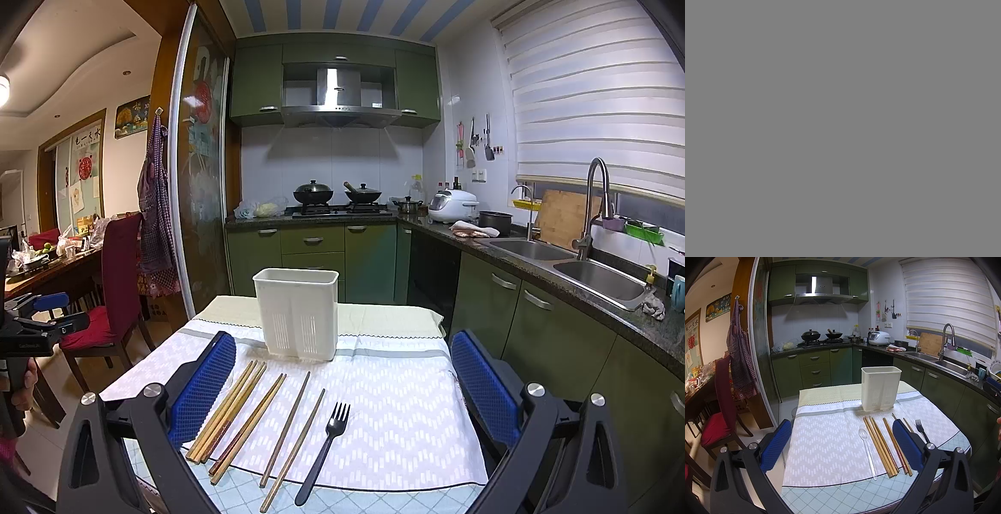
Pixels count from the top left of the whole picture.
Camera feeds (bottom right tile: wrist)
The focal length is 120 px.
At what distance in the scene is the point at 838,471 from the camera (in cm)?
24.4

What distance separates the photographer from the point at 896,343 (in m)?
1.387

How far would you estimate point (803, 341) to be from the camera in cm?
199.8

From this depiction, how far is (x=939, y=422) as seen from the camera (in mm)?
354

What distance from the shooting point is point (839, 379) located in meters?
2.104

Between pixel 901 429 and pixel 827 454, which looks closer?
pixel 901 429

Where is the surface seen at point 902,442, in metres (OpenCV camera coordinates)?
(0.050, 0.045, 0.083)

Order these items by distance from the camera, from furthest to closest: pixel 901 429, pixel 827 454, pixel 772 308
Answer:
pixel 772 308 → pixel 827 454 → pixel 901 429

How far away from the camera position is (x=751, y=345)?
72.9 cm

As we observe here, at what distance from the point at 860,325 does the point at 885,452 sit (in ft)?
8.223

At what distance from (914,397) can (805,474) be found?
56.6cm

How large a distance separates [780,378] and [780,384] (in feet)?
0.296

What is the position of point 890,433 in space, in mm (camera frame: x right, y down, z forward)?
(155, 148, 346)

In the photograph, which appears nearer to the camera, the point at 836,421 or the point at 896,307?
the point at 836,421

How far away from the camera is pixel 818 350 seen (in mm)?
1730

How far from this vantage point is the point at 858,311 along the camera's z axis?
225.1cm

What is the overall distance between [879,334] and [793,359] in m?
1.290

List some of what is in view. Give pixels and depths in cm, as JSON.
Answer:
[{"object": "white cloth", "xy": [827, 446], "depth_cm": 31.7}, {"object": "white plastic utensil holder", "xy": [880, 388], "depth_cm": 42.0}]
